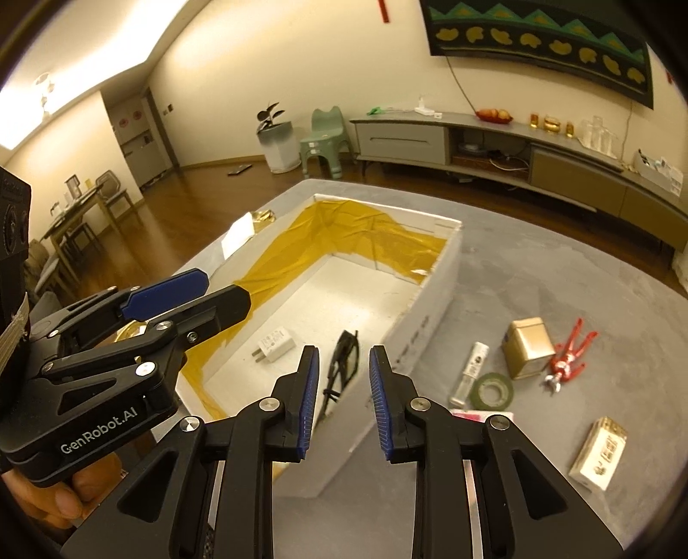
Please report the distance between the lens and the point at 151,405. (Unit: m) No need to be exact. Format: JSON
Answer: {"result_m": 0.06}
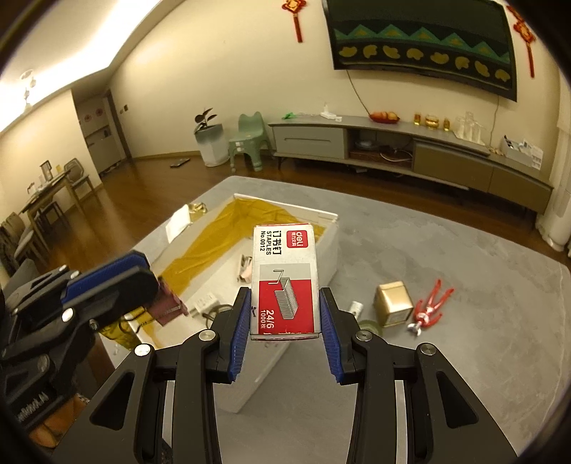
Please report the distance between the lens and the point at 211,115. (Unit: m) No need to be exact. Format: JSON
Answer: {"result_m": 2.24}
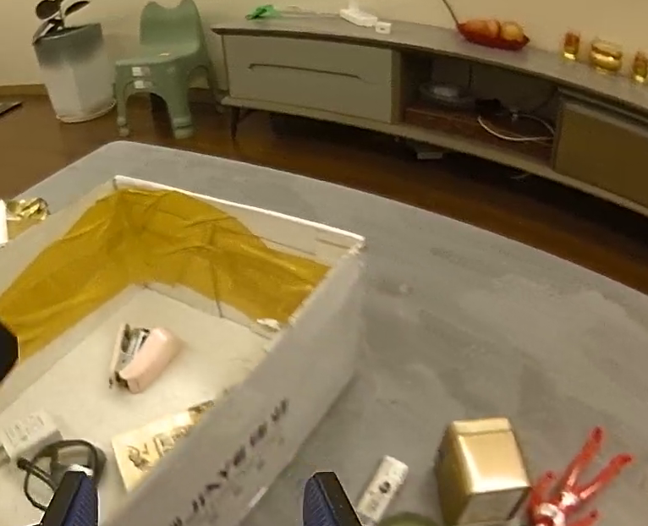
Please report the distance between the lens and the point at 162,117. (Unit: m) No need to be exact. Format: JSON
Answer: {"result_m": 2.15}
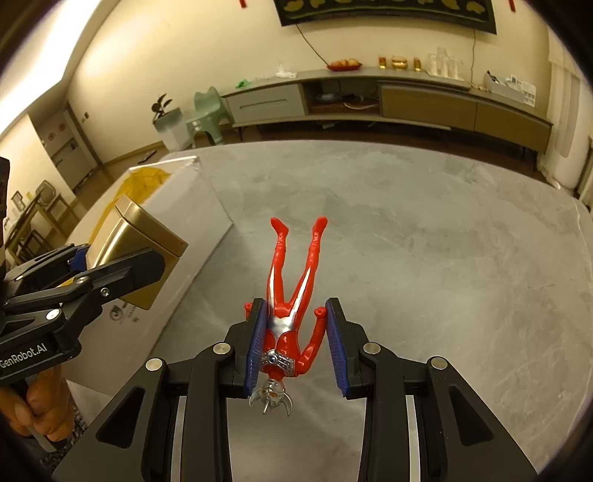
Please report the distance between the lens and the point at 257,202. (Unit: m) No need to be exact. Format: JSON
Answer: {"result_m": 0.36}
